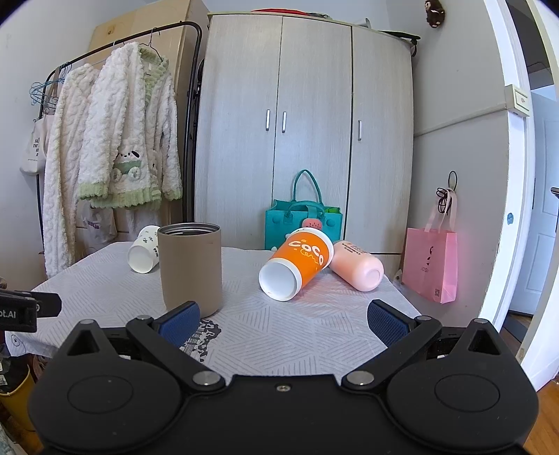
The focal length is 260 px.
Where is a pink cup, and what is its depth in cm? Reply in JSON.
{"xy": [356, 266], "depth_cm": 39.4}
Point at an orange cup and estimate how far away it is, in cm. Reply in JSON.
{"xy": [297, 268], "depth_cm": 35.1}
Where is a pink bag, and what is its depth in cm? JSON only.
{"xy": [430, 268], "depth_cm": 91.2}
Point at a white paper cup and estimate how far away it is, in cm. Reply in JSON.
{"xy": [143, 254], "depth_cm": 39.5}
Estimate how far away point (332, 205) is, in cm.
119.8
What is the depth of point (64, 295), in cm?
28.1
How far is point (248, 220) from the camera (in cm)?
118.1
